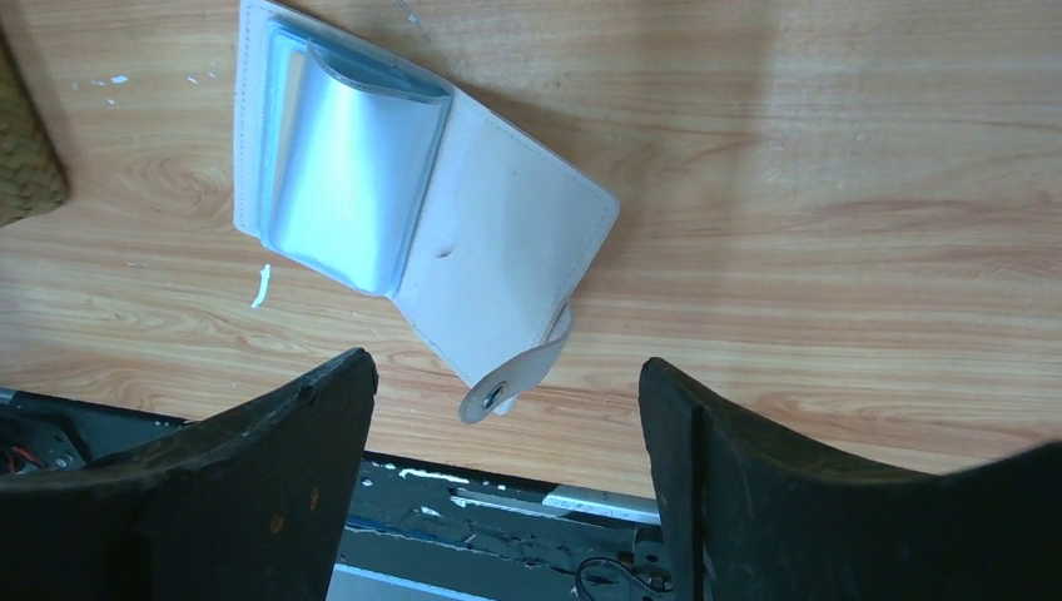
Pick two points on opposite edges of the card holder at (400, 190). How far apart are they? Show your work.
Physical size ≈ 15.8 cm
Opposite edges: (236, 96), (569, 330)
Size in the image = sqrt((569 - 236)^2 + (330 - 96)^2) = 407 px
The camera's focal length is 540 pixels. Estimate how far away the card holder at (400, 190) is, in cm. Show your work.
Depth = focal length * physical size / size in the image = 540 * 15.8 / 407 = 21.0 cm
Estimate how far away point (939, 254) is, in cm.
18.1
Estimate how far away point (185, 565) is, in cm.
6.8
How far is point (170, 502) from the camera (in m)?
0.07
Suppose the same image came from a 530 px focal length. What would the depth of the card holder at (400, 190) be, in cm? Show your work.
Depth = focal length * physical size / size in the image = 530 * 15.8 / 407 = 20.6 cm
